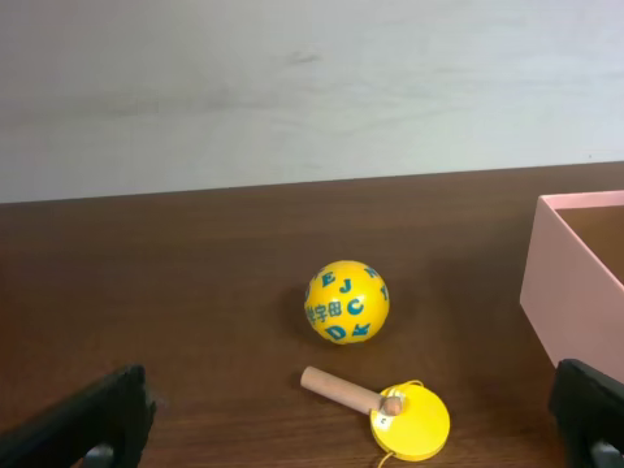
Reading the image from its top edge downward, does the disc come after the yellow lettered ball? Yes.
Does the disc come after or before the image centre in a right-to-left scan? Before.
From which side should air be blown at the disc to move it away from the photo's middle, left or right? Left.
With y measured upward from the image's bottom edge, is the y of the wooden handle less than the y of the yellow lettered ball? Yes.
